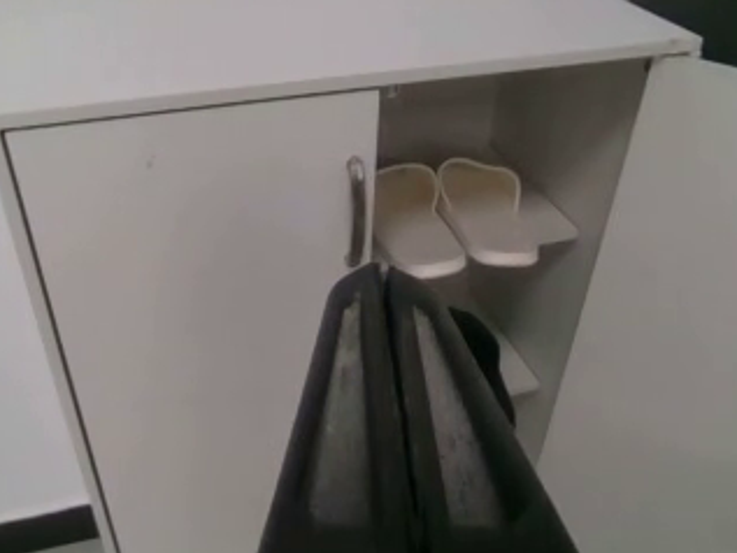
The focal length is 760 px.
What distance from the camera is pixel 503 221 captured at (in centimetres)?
80.7

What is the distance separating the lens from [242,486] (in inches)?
29.88

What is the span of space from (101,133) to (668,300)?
539 millimetres

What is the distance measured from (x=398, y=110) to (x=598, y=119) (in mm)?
256

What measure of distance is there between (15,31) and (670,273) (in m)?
0.608

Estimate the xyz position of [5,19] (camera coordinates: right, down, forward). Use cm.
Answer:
(-30.2, -21.3, 63.3)

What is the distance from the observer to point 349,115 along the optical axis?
0.565m

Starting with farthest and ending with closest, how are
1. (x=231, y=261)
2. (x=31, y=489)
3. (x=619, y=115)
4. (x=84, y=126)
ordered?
(x=31, y=489), (x=619, y=115), (x=231, y=261), (x=84, y=126)

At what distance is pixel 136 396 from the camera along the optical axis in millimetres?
639

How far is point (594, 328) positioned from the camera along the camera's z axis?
808 mm

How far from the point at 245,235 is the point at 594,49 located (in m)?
0.299

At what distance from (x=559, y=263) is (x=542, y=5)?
0.965ft

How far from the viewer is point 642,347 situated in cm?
79.2

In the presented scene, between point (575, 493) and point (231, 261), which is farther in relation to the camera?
point (575, 493)

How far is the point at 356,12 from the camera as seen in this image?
0.654 m

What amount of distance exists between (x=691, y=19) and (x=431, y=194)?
1.113 ft

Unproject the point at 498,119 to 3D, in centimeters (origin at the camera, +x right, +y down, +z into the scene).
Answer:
(15.9, -19.1, 96.8)

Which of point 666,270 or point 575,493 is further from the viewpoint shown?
point 575,493

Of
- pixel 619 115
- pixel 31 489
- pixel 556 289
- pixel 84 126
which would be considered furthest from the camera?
pixel 31 489

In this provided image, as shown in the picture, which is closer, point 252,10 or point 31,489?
point 252,10

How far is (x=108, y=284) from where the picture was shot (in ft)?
1.864

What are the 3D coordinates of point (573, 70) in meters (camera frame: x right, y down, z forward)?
(0.200, -0.201, 0.783)

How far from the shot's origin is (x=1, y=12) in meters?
0.648
